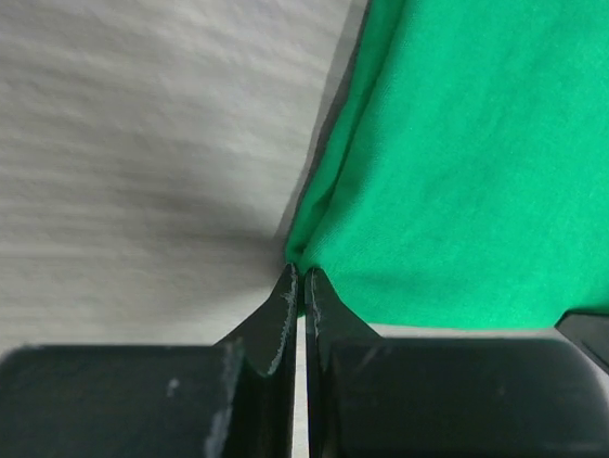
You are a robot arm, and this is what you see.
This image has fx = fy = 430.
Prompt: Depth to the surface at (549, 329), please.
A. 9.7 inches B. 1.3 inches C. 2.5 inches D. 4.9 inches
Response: A

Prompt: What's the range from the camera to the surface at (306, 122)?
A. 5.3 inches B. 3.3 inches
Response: A

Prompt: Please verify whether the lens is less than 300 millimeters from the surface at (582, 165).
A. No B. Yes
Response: B

